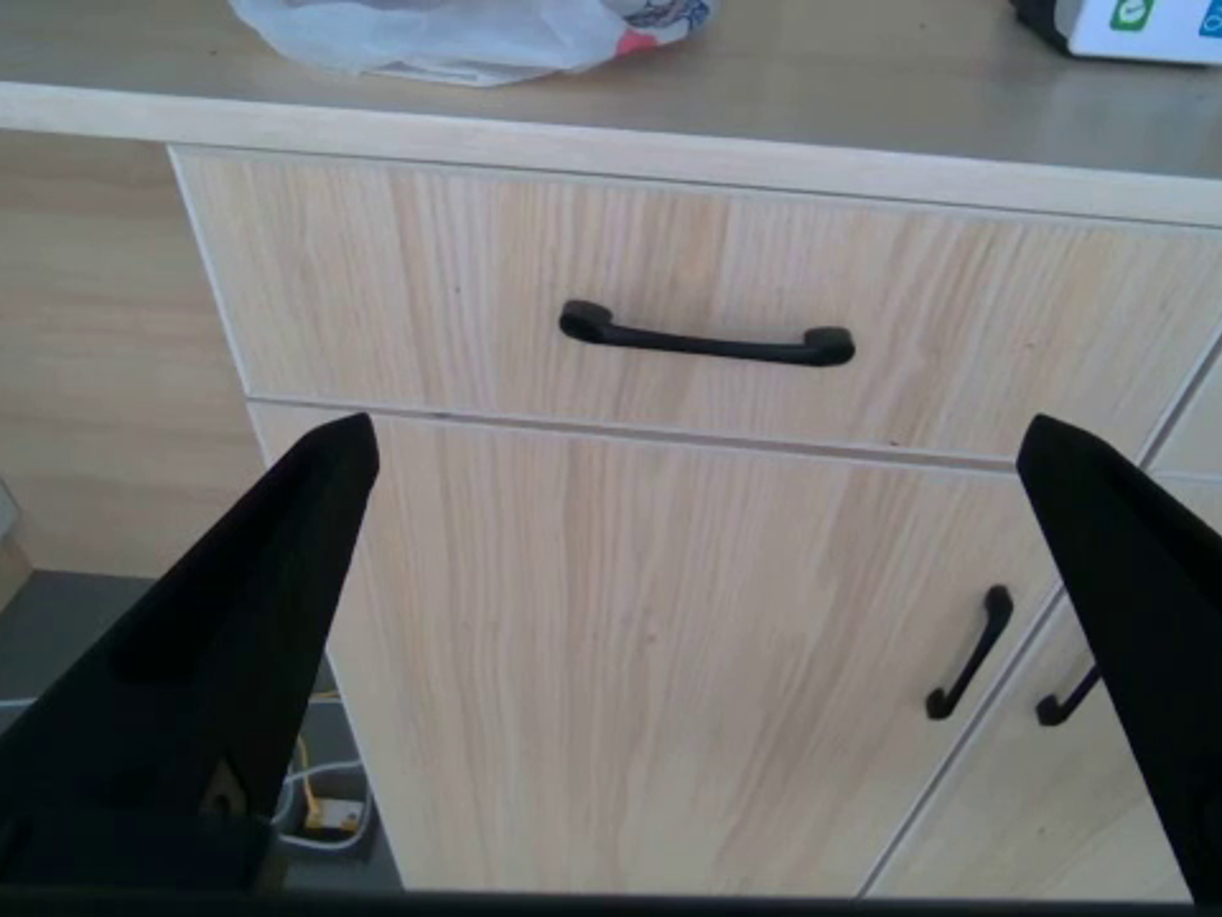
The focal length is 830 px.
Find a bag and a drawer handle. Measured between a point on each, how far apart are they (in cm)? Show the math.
Bag: at (477, 42), depth ≈ 31.4 cm
Drawer handle: at (1055, 711), depth ≈ 55.4 cm
Gap in the image plane ≈ 47.2 cm
Depth gap = 55.4 - 31.4 = 24.0 cm
Total distance = √(gap in the image plane² + depth gap²) = √(47.2² + 24.0²) = 53.0 cm
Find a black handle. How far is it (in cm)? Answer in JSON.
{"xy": [589, 327], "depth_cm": 35.9}
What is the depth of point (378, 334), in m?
0.385
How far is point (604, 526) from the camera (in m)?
0.471
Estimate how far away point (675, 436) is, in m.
0.420
